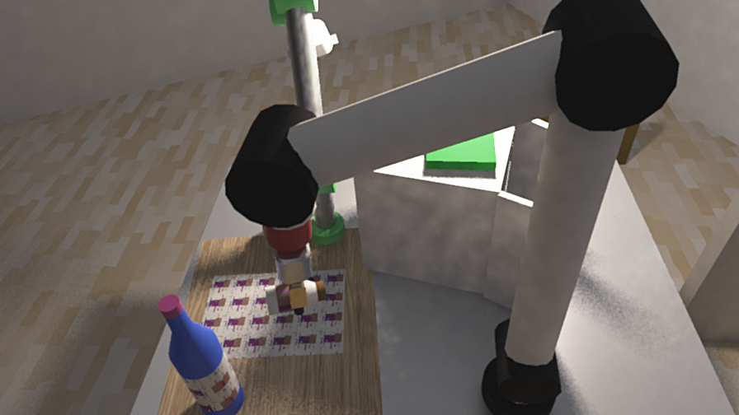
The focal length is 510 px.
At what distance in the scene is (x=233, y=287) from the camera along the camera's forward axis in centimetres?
112.7

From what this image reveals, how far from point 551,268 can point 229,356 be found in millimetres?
660

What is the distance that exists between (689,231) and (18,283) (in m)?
2.710

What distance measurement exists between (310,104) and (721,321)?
1473 millimetres

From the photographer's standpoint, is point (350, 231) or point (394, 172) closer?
point (394, 172)

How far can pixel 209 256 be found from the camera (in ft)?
3.937

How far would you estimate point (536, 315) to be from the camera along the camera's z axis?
0.693m

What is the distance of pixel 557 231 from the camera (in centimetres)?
58.0

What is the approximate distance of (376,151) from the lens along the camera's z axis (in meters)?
0.507

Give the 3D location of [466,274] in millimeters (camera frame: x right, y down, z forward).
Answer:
(198, 137, 1047)

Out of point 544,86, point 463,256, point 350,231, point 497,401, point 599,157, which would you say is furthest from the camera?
point 350,231

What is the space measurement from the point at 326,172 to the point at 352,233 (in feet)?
2.308

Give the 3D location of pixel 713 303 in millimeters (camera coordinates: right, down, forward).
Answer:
(1040, 291, 1553)

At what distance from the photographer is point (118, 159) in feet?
8.723

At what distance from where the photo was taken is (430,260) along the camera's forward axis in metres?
1.054

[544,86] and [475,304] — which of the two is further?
[475,304]

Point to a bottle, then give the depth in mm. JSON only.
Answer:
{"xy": [282, 299], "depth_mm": 758}

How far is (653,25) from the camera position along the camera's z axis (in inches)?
16.55
